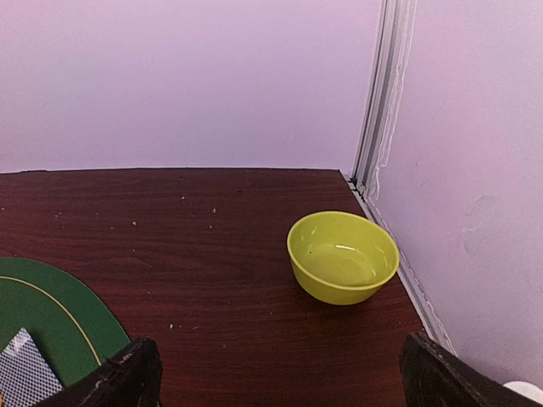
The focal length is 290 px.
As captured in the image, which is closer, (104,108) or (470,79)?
(470,79)

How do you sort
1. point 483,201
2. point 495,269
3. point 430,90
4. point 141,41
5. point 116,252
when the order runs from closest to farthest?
point 495,269, point 483,201, point 116,252, point 430,90, point 141,41

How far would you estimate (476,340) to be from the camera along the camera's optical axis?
0.759ft

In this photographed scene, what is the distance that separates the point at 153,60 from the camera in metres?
0.400

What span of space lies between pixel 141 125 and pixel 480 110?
49.9 cm

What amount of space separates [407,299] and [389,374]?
0.317 feet

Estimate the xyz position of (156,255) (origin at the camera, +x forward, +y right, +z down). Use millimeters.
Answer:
(315, -134, 60)

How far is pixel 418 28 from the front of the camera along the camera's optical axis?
1.103ft

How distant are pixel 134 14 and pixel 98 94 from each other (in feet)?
0.495

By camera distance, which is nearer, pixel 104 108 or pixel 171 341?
pixel 171 341

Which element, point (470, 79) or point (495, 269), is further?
point (470, 79)

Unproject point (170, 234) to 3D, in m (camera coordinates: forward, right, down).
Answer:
(0.348, -0.126, 0.039)

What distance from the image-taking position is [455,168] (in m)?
0.295

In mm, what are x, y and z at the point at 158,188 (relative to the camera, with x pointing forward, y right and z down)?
(434, -178, -23)

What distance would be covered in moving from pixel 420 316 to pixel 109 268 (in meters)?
0.344

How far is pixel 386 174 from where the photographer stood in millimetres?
471

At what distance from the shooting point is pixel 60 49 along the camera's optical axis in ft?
1.177

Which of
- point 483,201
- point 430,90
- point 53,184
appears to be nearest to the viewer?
point 483,201

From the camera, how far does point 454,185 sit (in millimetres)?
297

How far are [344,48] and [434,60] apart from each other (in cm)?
15.5

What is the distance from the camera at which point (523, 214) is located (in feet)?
0.632

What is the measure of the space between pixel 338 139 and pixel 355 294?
335 millimetres

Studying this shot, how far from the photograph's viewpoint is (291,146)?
1.651ft
